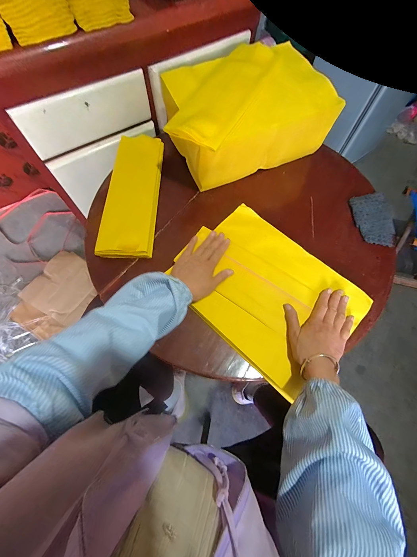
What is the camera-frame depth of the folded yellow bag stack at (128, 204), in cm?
57.3
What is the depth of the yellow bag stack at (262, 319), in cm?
49.4
